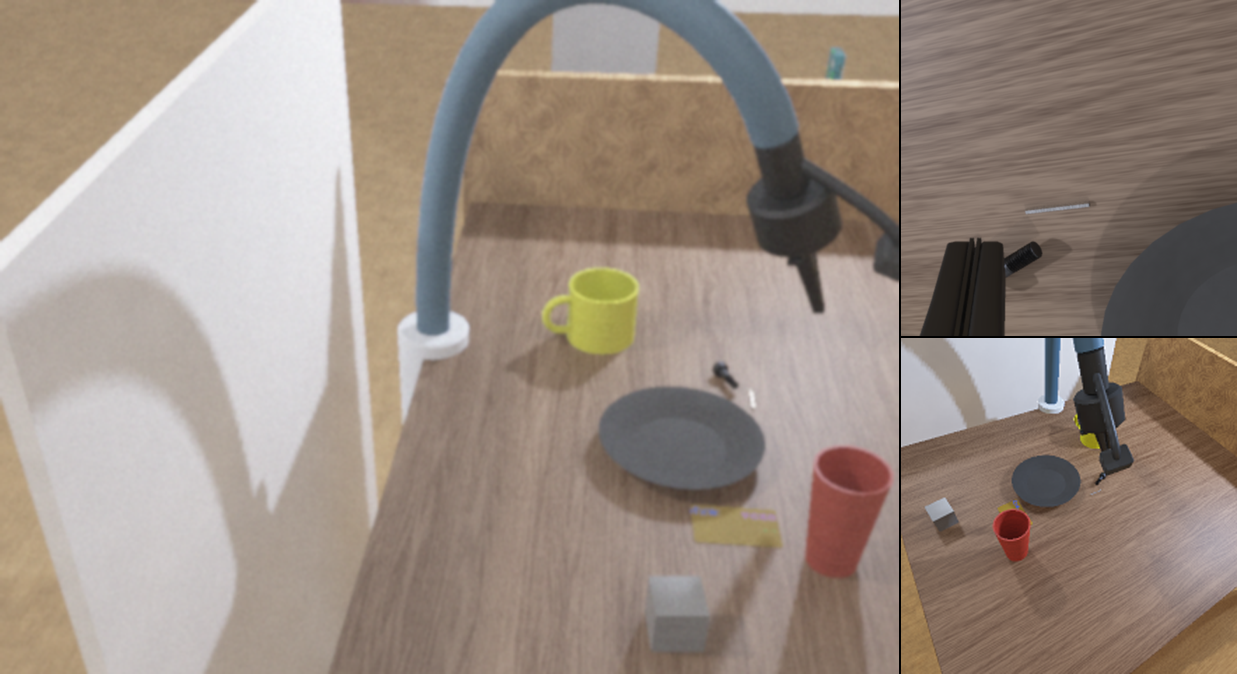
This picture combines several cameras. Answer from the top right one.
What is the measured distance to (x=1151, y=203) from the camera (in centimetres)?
24.6

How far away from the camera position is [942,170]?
26.4cm

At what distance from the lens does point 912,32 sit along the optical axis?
0.789ft

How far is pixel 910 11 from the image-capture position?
23.7 centimetres

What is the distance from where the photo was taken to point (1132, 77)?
0.227m

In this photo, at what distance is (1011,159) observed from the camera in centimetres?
25.3

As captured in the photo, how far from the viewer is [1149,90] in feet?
0.747

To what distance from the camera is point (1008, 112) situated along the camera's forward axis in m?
0.245

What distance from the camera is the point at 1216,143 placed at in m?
0.230
